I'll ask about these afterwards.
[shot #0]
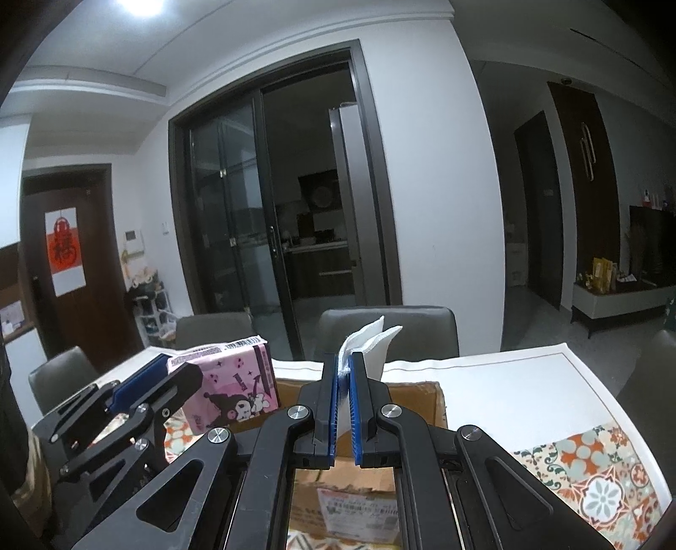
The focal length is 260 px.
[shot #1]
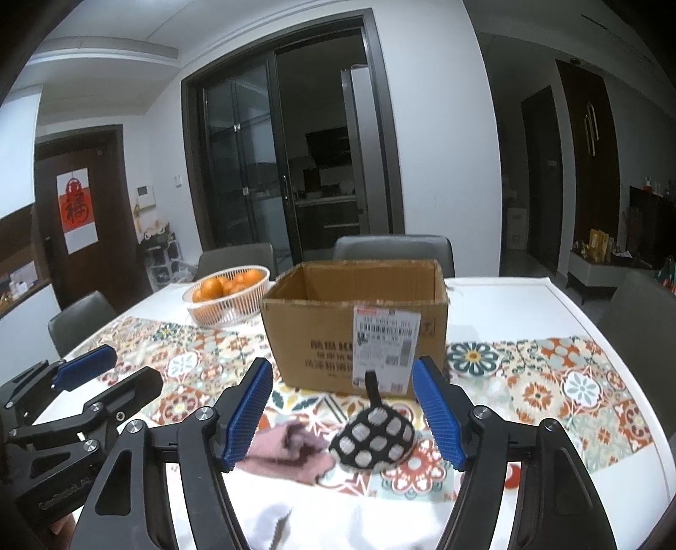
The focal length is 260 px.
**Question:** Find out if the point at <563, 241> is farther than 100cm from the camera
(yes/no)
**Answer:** Yes.

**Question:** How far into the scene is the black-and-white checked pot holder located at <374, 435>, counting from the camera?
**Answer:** Close to 23cm.

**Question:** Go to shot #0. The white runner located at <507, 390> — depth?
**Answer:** Roughly 40cm from the viewpoint.

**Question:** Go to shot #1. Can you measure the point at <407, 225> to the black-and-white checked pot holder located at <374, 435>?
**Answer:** Looks like 135cm.

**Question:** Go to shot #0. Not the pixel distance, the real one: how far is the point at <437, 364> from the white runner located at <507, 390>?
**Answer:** Roughly 18cm.

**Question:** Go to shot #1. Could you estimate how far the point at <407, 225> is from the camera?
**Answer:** The camera is 143cm from the point at <407, 225>.

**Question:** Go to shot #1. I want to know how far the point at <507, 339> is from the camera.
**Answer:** It's 40cm away.

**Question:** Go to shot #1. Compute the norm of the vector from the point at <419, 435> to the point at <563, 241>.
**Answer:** About 280cm, straight-line.

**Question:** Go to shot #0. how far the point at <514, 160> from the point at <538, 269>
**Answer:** About 141cm apart.

